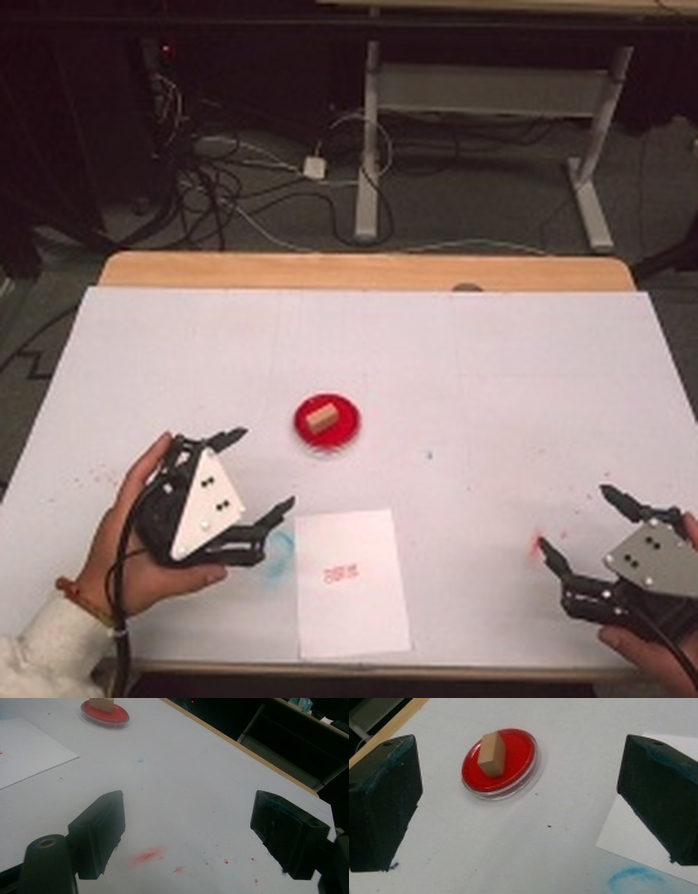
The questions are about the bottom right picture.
How far does the small wooden block at pixel (492, 753) extend at its longest? A rough figure will do.
4 centimeters

Jaw opening for the small wooden block at pixel (492, 753)? A rough figure will do.
2 centimeters

Which lies at the greater depth: the small wooden block at pixel (492, 753) or the white paper sheet at pixel (637, 830)?
the small wooden block

Measure the straight-line distance from the white paper sheet at pixel (637, 830) to the round red dish at pixel (516, 761). A rough figure will do.
11 centimeters

Report the depth value at the round red dish at pixel (516, 761). A rough figure will do.
24 centimeters

